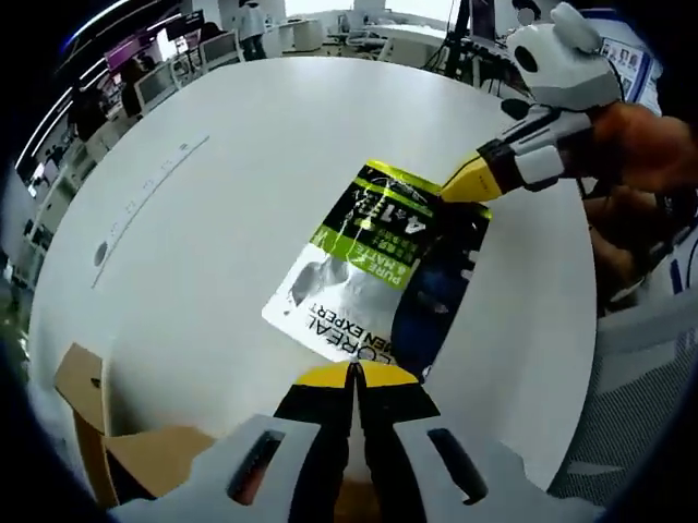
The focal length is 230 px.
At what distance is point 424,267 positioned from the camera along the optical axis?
16.4cm

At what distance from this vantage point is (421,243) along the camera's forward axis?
17.2 cm

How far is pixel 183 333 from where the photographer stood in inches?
5.39

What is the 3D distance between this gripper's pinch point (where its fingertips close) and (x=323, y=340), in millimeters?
26

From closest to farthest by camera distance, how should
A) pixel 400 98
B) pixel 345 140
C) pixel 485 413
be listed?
pixel 485 413 → pixel 345 140 → pixel 400 98

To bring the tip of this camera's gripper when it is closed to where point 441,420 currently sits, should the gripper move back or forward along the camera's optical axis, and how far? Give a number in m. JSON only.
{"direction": "back", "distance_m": 0.070}

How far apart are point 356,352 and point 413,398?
7.2 cm

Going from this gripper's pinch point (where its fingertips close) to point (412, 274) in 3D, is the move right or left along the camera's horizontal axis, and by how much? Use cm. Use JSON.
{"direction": "right", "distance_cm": 4.2}

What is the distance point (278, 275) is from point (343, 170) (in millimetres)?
117

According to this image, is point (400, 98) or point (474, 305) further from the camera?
point (400, 98)

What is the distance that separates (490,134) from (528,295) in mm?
246

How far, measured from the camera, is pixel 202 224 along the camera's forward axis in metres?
0.183

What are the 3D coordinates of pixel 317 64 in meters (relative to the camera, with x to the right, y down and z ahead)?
(-0.095, -0.472, 0.403)

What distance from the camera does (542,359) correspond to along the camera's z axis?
0.422 ft

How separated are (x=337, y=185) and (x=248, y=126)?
7.53 inches

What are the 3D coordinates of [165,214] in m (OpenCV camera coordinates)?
(-0.219, -0.052, 0.191)

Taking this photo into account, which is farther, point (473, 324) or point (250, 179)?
point (250, 179)

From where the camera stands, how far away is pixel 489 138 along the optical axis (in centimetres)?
25.4

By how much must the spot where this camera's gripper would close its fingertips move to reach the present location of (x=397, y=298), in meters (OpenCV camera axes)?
(0.030, -0.024, 0.029)

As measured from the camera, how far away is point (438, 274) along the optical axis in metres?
0.161

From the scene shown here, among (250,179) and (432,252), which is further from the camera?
(250,179)

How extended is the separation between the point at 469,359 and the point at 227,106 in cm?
50.9

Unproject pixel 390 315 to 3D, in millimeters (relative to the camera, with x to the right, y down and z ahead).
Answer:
(22, 37, 148)

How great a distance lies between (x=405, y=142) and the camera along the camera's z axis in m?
0.235

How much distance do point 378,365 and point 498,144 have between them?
0.166 meters

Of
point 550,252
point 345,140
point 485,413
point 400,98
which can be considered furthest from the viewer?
point 400,98

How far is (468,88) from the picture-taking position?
0.358 meters
